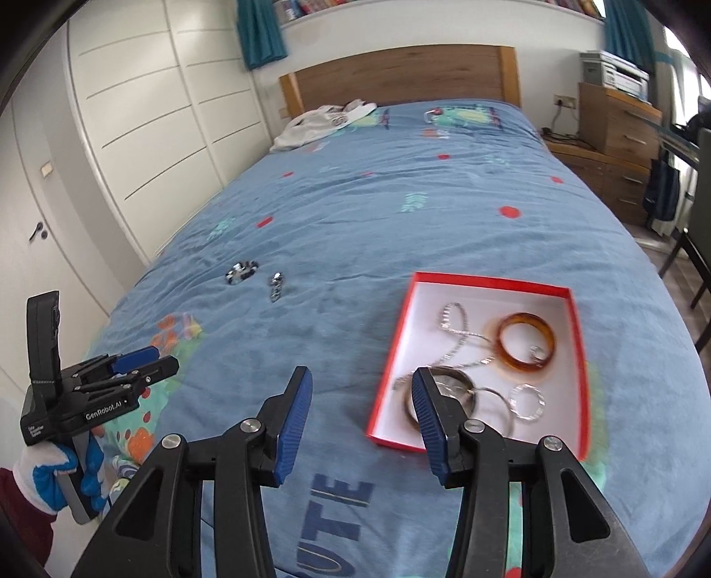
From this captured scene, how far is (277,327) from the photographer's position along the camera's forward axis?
0.372 meters

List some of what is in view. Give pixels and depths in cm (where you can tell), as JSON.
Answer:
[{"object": "blue bedspread", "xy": [355, 214], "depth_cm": 54.3}, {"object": "amber bangle", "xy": [525, 340]}, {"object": "dark beaded bracelet", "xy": [242, 271]}, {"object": "wooden dresser", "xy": [617, 134]}, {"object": "dark bangle", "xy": [461, 383]}, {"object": "red box", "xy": [577, 338], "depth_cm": 22.6}]

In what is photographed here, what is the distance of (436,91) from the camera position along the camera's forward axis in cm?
125.4

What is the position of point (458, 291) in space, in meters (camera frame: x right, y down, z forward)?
(0.122, -0.015, 0.330)

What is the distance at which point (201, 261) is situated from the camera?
0.566 m

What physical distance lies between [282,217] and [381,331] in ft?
1.398

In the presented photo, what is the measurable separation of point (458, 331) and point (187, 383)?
38.6 cm

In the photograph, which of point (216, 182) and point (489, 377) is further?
point (216, 182)

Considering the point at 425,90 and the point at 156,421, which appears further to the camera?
the point at 425,90

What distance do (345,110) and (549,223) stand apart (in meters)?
1.318

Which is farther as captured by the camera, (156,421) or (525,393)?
(156,421)

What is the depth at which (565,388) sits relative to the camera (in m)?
0.221

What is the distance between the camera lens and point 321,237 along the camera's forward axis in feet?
1.633

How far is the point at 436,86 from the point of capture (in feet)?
4.042

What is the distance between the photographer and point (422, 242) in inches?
17.07

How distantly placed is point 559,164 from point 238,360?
1072 millimetres

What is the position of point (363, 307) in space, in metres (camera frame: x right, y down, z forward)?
(0.002, 0.006, 0.358)

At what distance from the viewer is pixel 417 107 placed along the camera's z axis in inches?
45.04
